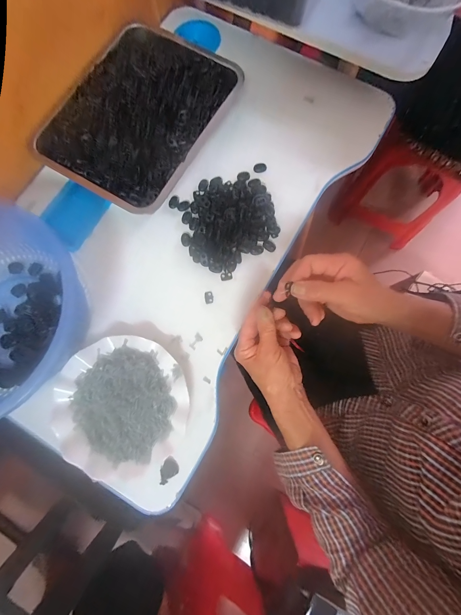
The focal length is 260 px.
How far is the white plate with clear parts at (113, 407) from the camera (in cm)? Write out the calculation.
Edges: (124, 336), (124, 480)
Actual span: about 20.1 cm
Apparent span = 480 - 336 = 144 px
Distance from the camera = focal length * actual span / apparent span = 260 * 20.1 / 144 = 36.3 cm
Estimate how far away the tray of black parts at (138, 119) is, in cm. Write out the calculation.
Edges: (190, 43), (87, 189)
Actual span: about 28.4 cm
Apparent span = sqrt((190 - 87)^2 + (189 - 43)^2) = 179 px
Distance from the camera = focal length * actual span / apparent span = 260 * 28.4 / 179 = 41.3 cm
